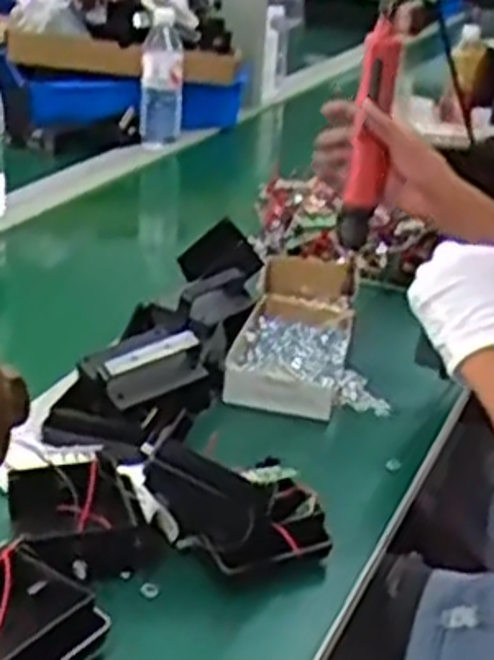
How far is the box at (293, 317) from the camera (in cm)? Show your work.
Opposite edges: (307, 257), (278, 414)
True size ~ 16.2 cm
Size in the image = sqrt((307 - 278)**2 + (414 - 257)**2) = 160 px
Focal length ~ 1050 px
Depth = focal length * true size / size in the image = 1050 * 16.2 / 160 = 106.3 cm
